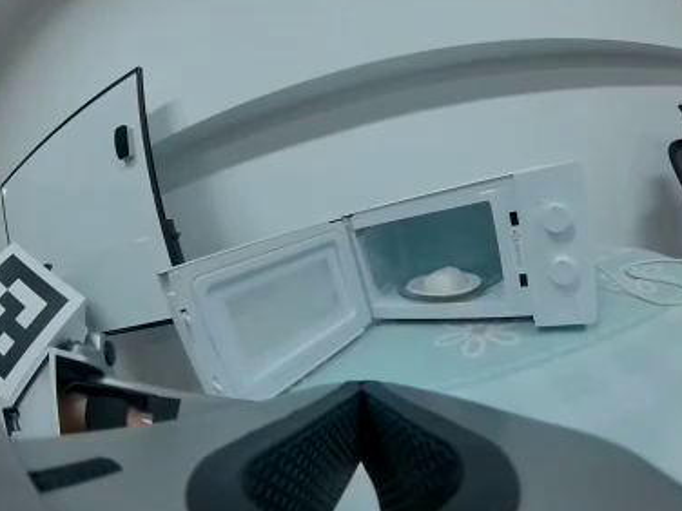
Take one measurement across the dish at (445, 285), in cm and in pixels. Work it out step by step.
True span: about 15.3 cm
Opposite edges: (407, 282), (479, 282)
Span in the image = 479 - 407 = 72 px
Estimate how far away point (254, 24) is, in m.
0.806
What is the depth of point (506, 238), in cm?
40.6
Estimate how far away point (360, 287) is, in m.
0.579
